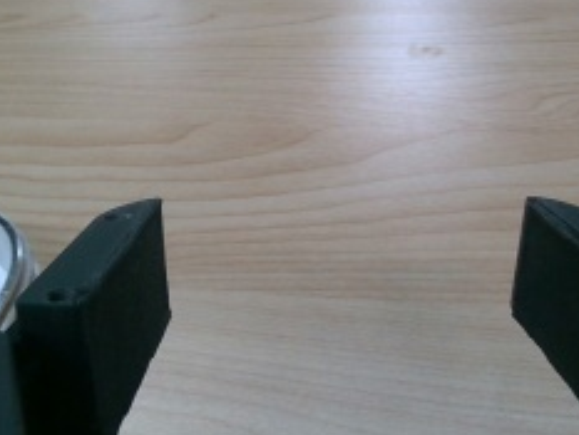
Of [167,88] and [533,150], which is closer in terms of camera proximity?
[533,150]

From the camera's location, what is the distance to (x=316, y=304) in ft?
0.579

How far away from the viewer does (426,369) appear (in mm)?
159

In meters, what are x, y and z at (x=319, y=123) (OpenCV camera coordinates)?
(0.013, -0.042, 0.236)

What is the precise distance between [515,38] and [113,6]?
0.229 meters

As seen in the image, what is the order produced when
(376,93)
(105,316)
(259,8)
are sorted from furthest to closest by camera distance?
(259,8) → (376,93) → (105,316)

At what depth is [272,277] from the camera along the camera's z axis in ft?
0.605

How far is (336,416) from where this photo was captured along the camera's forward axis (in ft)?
0.500

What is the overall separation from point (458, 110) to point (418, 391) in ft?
0.427

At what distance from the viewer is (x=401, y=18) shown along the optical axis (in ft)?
0.944

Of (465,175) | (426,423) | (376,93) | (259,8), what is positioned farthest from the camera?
(259,8)

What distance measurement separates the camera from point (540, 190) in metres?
0.201

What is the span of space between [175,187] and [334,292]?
79mm

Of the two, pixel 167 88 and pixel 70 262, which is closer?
pixel 70 262

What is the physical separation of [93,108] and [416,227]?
16.1cm

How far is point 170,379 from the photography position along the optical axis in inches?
6.43

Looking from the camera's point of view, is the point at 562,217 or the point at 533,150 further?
the point at 533,150

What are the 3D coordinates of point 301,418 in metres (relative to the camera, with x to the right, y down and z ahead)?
(0.004, 0.056, 0.153)

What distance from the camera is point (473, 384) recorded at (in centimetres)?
15.5

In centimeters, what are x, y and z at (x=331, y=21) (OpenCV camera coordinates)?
(2.3, -10.7, 29.1)

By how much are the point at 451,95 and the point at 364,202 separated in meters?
0.077

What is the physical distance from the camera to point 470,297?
17.4 cm

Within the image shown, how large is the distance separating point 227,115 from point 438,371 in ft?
0.470
